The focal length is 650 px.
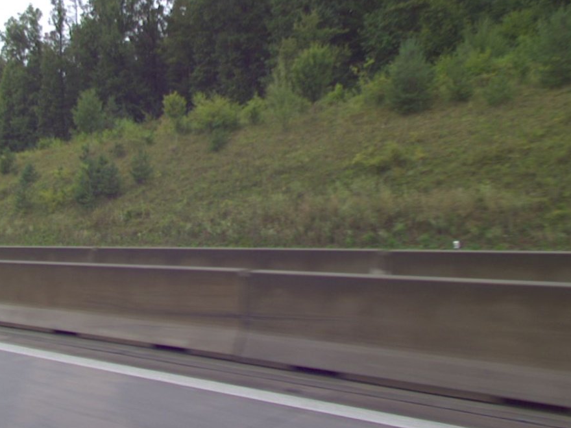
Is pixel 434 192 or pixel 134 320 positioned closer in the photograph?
pixel 134 320

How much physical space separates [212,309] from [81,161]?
4913 centimetres

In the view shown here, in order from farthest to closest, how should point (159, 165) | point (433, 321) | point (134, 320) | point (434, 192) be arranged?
point (159, 165)
point (434, 192)
point (134, 320)
point (433, 321)

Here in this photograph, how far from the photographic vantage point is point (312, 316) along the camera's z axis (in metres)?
7.02

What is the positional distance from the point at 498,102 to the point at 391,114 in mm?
6370

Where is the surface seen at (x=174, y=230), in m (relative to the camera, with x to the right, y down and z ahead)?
(-6.66, 0.98, 38.52)

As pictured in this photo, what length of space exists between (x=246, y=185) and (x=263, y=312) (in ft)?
110

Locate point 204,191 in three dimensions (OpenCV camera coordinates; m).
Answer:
(-5.28, -1.42, 42.00)

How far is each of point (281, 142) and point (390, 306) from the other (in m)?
38.7

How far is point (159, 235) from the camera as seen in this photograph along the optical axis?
128 ft

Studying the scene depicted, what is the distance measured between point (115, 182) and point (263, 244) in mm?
16404

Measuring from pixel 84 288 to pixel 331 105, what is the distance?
165 ft

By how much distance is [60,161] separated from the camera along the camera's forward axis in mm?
61289

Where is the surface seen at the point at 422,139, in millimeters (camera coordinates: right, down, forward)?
(7225, -3954, 37951)

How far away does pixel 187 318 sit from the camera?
7.86 m

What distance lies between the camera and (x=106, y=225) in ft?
141

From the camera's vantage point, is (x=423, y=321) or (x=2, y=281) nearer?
(x=423, y=321)

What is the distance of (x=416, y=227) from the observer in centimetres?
3116

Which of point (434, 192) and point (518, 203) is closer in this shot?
point (518, 203)

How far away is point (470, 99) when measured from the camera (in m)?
40.6

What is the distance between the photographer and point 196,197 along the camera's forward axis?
41.7 metres

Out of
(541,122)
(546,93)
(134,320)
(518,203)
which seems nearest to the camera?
(134,320)

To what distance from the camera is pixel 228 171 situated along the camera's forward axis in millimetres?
43245
